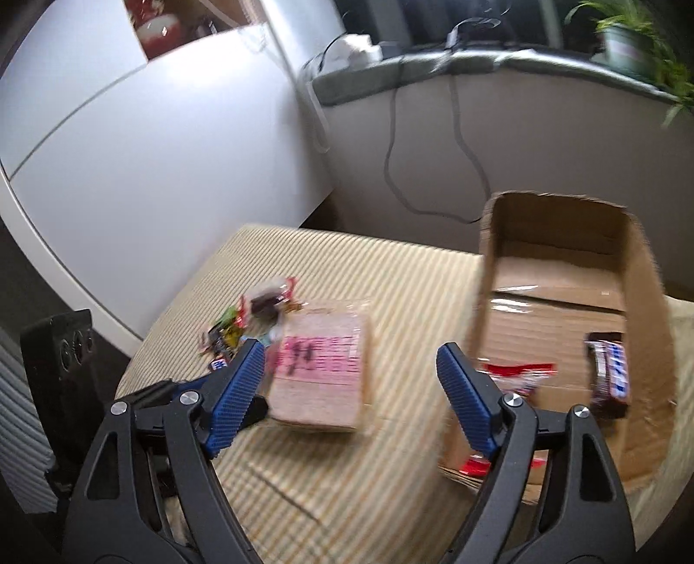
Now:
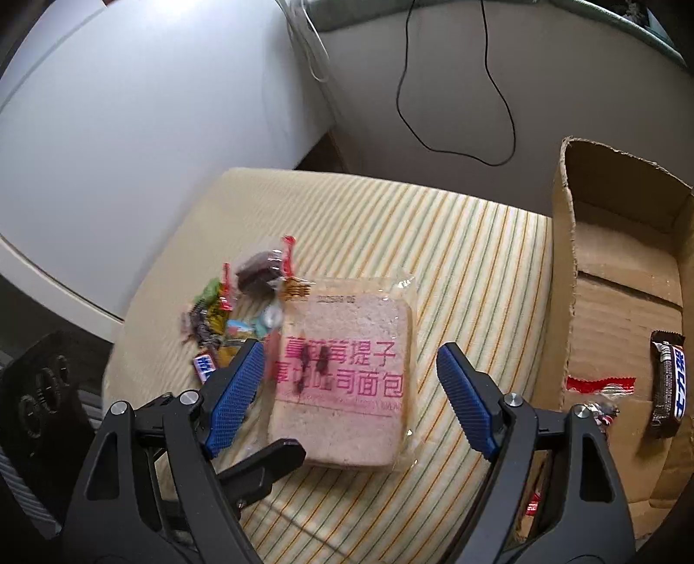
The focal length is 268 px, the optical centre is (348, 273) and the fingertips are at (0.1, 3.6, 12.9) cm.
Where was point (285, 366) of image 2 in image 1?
[282, 355]
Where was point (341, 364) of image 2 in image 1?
[320, 352]
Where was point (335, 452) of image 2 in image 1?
[312, 415]
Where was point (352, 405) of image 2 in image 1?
[326, 379]
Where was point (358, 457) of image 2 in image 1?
[328, 418]
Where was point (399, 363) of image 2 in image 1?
[358, 350]
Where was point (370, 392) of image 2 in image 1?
[338, 369]
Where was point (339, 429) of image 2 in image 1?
[316, 398]
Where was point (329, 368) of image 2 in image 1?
[312, 355]
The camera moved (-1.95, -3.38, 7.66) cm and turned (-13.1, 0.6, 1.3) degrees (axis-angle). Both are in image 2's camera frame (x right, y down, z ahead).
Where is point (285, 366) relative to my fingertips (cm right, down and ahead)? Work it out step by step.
Same point in image 1: (282, 355)
Lens distortion: small
Without the rotation = (282, 355) rotated by (13.1, -0.6, -1.3) degrees = (283, 293)
Disparity in y = 293 - 366 = -73 px
Pixels from centre = 293 - 273 = 20 px
Depth = (focal length · move down - pixels from centre · move ahead) / disparity = (268 · (-3.38) - 20 · 7.66) / (-73) = (-905.84 - 153.2) / (-73) = -1059.04 / (-73) = 14.5 cm
Right of the camera ≈ -3.7 cm
Down from the camera ≈ 5.4 cm
Offset = (right, down, depth) - fingertips = (-3.7, 5.4, 14.5) - (0.1, 3.6, 12.9) = (-3.8, 1.8, 1.6) cm
Between the fingers? no
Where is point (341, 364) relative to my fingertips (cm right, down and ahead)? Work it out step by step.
Same point in image 1: (320, 352)
Lens distortion: small
Without the rotation = (320, 352) rotated by (13.1, -0.6, -1.3) degrees = (319, 289)
Disparity in y = 289 - 364 = -75 px
Pixels from centre = 289 - 273 = 16 px
Depth = (focal length · move down - pixels from centre · move ahead) / disparity = (268 · (-3.38) - 16 · 7.66) / (-75) = (-905.84 - 122.56) / (-75) = -1028.4 / (-75) = 13.7 cm
Right of the camera ≈ -0.4 cm
Down from the camera ≈ 4.8 cm
Offset = (right, down, depth) - fingertips = (-0.4, 4.8, 13.7) - (0.1, 3.6, 12.9) = (-0.5, 1.2, 0.8) cm
Between the fingers? maybe
